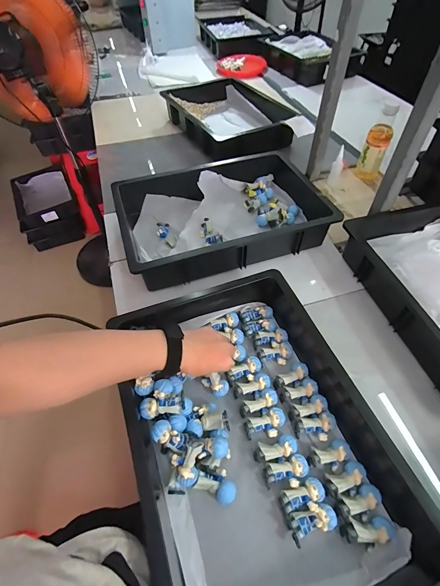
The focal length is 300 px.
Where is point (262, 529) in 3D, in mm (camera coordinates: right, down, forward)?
(56, 309, 396)

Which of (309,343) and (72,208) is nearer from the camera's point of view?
(309,343)

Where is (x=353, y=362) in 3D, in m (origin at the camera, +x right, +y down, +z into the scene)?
(0.241, 0.125, 0.547)

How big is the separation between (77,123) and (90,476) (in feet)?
4.763

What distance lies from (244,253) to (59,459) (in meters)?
0.979

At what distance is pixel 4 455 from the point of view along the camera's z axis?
3.226 ft

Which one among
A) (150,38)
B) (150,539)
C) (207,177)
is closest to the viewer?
(150,539)

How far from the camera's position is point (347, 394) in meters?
0.476

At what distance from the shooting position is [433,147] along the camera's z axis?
0.753m

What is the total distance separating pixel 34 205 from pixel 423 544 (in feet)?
7.295

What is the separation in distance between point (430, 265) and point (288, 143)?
679mm

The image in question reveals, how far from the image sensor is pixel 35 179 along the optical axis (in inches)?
72.53

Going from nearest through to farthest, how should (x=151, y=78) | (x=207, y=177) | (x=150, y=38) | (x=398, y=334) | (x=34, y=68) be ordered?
(x=398, y=334)
(x=207, y=177)
(x=34, y=68)
(x=151, y=78)
(x=150, y=38)

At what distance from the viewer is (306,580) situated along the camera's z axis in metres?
0.366

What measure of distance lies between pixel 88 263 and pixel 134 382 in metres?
1.394

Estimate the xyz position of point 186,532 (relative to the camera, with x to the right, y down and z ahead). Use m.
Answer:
(-0.044, 0.311, 0.393)

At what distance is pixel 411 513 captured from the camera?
1.283ft

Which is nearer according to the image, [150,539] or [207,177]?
[150,539]

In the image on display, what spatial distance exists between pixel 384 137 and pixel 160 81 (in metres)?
1.057

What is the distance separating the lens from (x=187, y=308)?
547mm

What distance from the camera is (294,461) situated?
1.390 feet

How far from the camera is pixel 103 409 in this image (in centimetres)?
111.0
